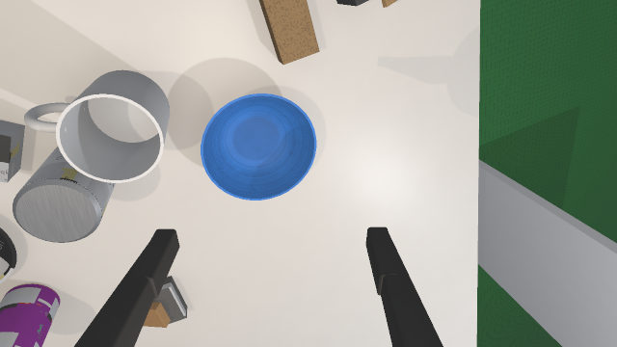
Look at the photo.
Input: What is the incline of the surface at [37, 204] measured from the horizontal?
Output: 0°
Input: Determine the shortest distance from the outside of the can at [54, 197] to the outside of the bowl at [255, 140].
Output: 10.1 cm
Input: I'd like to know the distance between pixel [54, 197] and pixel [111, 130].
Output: 11.4 cm
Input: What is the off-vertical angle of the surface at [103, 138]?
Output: 2°
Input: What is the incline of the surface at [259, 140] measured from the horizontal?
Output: 0°
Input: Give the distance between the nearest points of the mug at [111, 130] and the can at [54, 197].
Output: 1.0 cm
